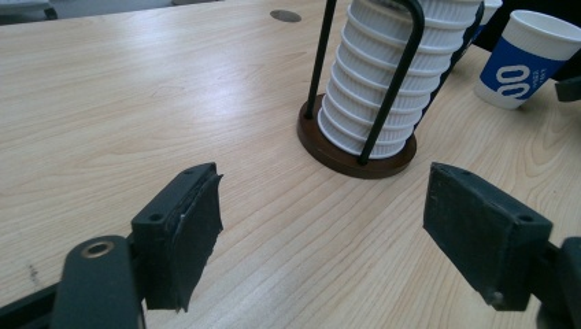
### In this image, which is closer: point (x=270, y=244) or point (x=515, y=84)? Answer in a sentence.
Of point (x=270, y=244) and point (x=515, y=84), the shallower in depth is point (x=270, y=244).

### Give the 3D distance separating point (x=263, y=191) and point (x=426, y=244). Answer in a sentence.
Going straight from point (x=263, y=191) to point (x=426, y=244) covers 11.8 centimeters.

### Please determine how far apart point (x=317, y=240) and point (x=515, y=84) are. Answer in a sentence.
As the crow flies, point (x=317, y=240) to point (x=515, y=84) is 32.2 centimeters.

### How far apart are point (x=270, y=244) and point (x=277, y=244) in real space, point to point? Answer in a sentence.
The direct distance between point (x=270, y=244) and point (x=277, y=244) works out to 0.4 centimeters.

### Point (x=155, y=180) is how far from the camera? Answer in a sentence.
The z-distance from the camera to point (x=155, y=180) is 20.3 centimeters.

### Point (x=426, y=244) — depth? Answer in a sentence.
The distance from the camera to point (x=426, y=244) is 20.2 centimeters.

